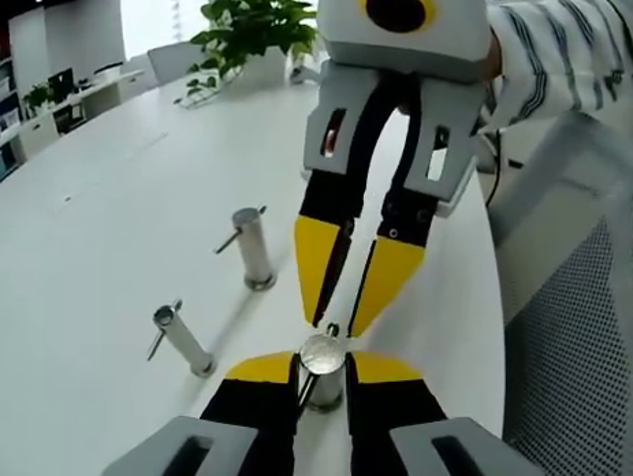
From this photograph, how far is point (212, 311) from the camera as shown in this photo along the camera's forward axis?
20.6 centimetres

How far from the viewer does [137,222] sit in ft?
0.951

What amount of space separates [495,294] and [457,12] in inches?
8.46

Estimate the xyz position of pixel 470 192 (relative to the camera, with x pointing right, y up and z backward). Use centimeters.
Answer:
(19.5, 5.7, -32.8)

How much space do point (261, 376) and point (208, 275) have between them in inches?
6.33

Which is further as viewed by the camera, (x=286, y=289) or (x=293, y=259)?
(x=293, y=259)

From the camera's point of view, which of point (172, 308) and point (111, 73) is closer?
point (172, 308)

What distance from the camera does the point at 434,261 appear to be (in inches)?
9.52

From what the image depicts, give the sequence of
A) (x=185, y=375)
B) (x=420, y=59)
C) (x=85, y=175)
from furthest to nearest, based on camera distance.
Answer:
(x=85, y=175)
(x=185, y=375)
(x=420, y=59)

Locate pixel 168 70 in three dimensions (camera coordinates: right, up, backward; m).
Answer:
(-0.711, 0.794, -1.090)

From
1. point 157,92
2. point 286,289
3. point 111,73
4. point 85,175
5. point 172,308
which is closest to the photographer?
point 172,308

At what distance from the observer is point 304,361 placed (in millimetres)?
118

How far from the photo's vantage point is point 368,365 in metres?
0.100

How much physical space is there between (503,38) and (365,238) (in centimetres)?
20.3

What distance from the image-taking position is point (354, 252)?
0.829 ft

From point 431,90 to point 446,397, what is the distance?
176 millimetres

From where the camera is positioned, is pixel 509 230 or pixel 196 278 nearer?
pixel 196 278

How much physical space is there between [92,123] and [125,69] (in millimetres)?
3570

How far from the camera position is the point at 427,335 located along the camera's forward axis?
18.8cm

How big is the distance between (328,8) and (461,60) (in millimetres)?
58

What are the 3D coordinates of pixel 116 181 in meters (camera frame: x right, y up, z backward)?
(-0.312, 0.086, -0.370)

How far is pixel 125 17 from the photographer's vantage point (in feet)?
8.003

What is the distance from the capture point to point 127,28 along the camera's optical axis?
254.5cm
